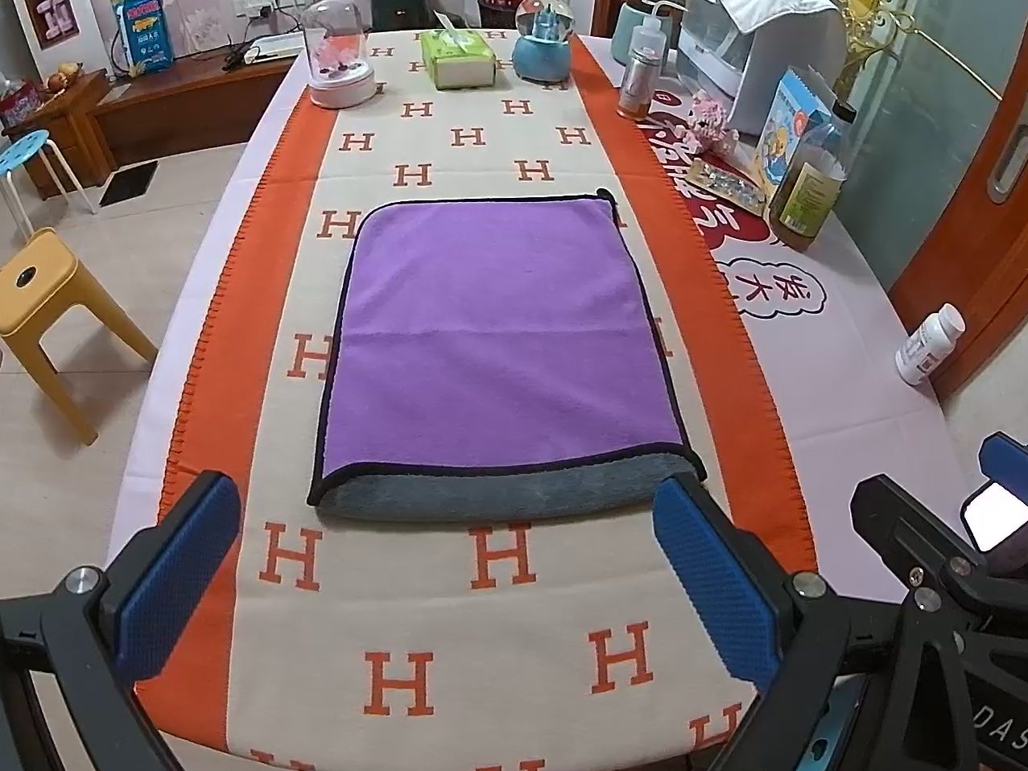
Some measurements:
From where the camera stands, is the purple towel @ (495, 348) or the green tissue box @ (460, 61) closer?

The purple towel

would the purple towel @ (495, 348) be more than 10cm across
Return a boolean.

True

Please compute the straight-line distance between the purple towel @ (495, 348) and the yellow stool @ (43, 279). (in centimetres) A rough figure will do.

116cm

